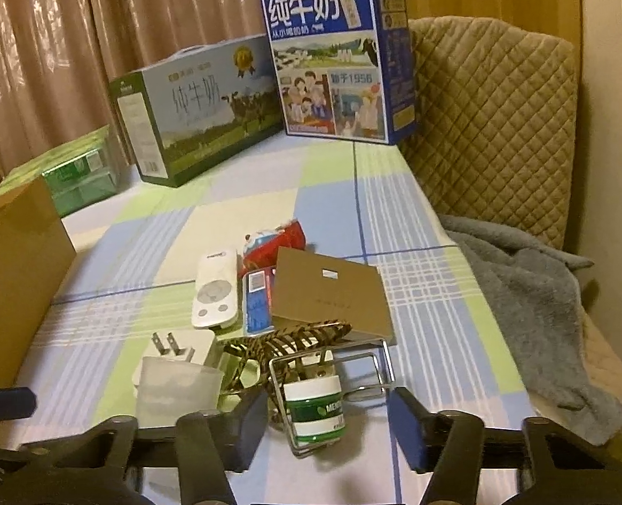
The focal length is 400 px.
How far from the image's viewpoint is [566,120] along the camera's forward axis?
25.50 inches

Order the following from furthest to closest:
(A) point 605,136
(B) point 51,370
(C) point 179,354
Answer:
(A) point 605,136, (B) point 51,370, (C) point 179,354

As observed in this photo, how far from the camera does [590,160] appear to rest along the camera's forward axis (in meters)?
0.71

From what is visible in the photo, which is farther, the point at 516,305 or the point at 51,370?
the point at 516,305

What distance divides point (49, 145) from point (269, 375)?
188.3cm

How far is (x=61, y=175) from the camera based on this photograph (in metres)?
0.60

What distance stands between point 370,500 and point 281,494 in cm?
5.1

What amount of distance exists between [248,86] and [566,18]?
0.67 m

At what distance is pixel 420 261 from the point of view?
1.160ft

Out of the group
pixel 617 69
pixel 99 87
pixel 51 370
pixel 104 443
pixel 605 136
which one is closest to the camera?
pixel 104 443

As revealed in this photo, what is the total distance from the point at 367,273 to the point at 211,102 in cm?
45.3

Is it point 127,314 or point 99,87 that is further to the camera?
point 99,87

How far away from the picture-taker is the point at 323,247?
15.61 inches

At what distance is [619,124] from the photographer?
58.0 cm

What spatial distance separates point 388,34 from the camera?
0.52 meters

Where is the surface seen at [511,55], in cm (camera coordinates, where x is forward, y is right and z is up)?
(61.1, 36.3, 37.9)

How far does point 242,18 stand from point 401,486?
1.54 metres

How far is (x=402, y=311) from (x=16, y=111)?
197.6 cm

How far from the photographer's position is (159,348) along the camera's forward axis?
258mm

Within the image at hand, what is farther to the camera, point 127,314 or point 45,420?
point 127,314

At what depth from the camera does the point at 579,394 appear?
18.55 inches

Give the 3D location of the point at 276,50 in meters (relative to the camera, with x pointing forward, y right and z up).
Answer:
(0.637, -0.063, 0.356)

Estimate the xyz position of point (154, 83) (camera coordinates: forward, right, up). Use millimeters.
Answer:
(532, -235, 260)
